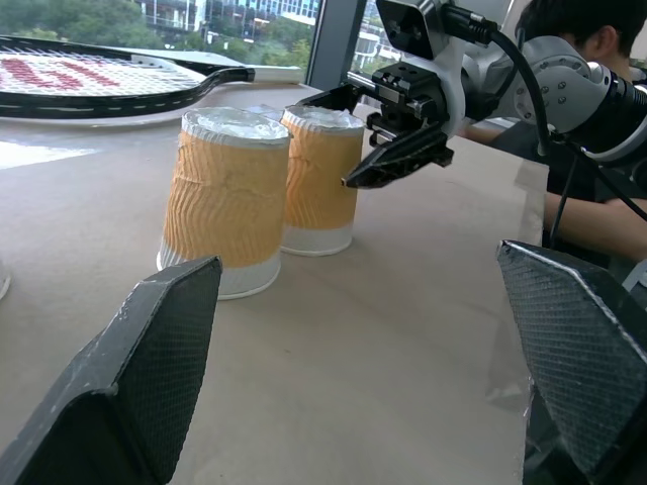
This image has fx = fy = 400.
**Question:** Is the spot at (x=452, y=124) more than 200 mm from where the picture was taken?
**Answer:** Yes.

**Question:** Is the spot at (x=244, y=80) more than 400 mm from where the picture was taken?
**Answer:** Yes.

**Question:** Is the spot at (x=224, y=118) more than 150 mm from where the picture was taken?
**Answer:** Yes.

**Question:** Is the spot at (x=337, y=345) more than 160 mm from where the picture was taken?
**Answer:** Yes.

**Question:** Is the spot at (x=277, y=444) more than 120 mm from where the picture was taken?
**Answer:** Yes.

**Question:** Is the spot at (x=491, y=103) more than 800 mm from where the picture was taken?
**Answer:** No.

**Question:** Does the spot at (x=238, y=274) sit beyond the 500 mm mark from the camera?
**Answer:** No.

